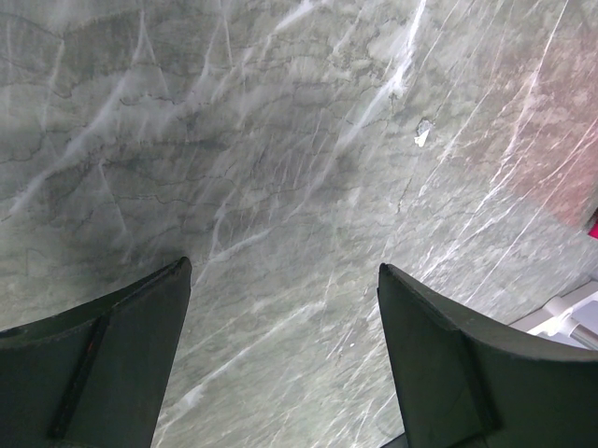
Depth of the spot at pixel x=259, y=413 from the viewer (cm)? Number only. 25
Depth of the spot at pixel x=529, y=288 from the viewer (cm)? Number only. 45
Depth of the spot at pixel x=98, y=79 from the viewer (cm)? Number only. 10
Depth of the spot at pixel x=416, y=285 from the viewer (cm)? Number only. 12
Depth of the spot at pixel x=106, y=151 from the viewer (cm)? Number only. 11
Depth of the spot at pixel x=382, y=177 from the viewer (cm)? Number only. 19
